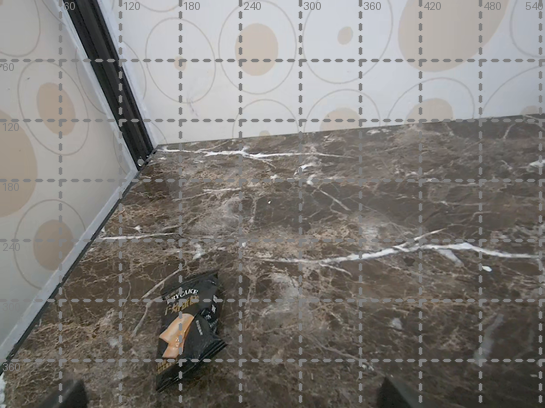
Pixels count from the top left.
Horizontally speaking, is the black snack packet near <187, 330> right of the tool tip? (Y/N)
N
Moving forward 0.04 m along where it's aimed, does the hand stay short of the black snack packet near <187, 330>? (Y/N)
Y
